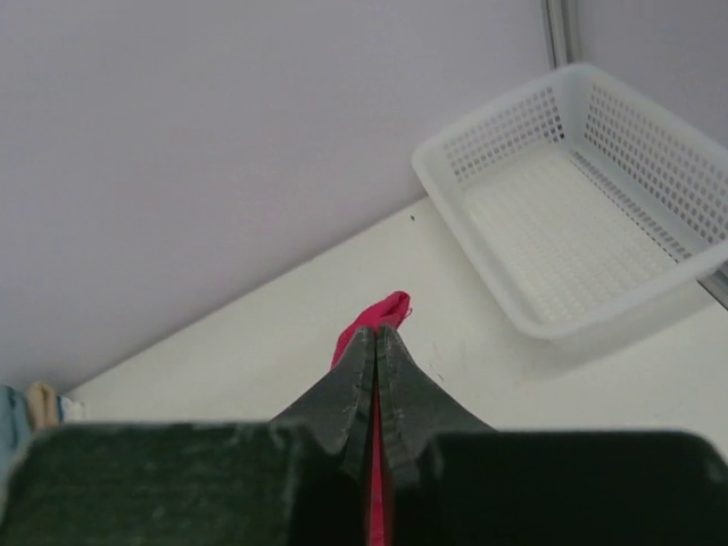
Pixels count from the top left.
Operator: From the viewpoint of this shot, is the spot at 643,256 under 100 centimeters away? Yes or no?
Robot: Yes
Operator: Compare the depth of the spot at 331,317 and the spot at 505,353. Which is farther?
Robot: The spot at 331,317, by depth.
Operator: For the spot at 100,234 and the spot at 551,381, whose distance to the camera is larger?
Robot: The spot at 100,234 is the farther one.
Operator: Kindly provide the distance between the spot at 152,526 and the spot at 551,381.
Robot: Roughly 52.9 centimeters in a straight line.
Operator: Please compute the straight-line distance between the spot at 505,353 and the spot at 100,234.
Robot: Approximately 52.3 centimeters.
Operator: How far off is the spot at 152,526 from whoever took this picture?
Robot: 3.0 centimeters.
